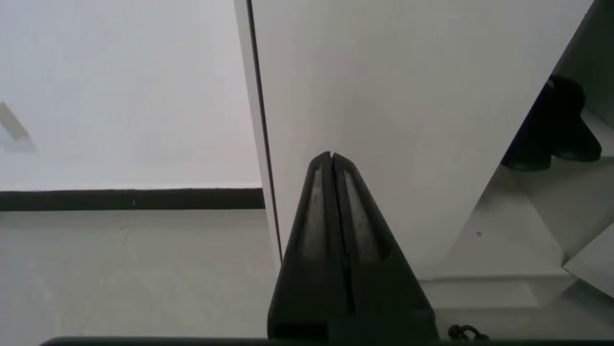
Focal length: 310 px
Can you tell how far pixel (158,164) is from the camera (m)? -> 0.642 meters
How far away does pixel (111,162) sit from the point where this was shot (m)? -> 0.641 meters
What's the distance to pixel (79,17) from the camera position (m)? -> 0.452 meters
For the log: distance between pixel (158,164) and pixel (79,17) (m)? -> 0.280 meters
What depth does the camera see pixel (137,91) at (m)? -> 0.531 meters
